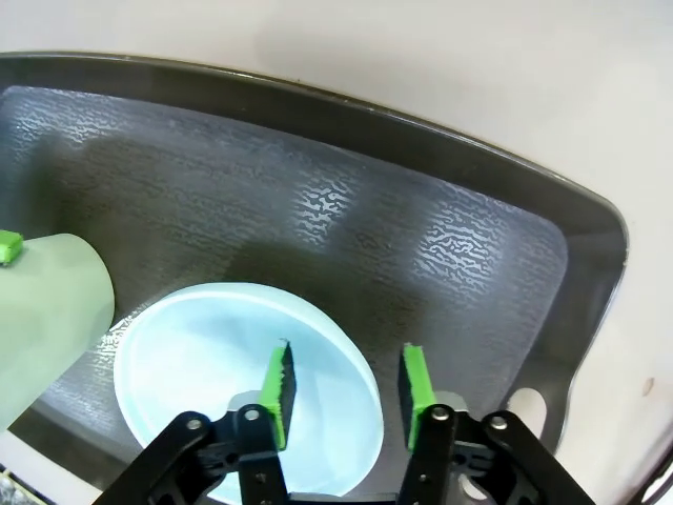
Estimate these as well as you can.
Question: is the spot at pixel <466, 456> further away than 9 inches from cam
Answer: No.

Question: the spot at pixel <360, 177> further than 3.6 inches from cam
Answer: Yes.

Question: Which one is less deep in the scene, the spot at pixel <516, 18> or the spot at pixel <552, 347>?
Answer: The spot at pixel <516, 18> is closest.

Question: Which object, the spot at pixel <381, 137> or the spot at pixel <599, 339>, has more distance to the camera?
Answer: The spot at pixel <599, 339> is more distant.

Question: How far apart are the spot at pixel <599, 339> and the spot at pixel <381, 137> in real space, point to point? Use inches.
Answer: Roughly 6.6 inches.

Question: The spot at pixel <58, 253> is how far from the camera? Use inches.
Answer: Estimated at 5.9 inches.

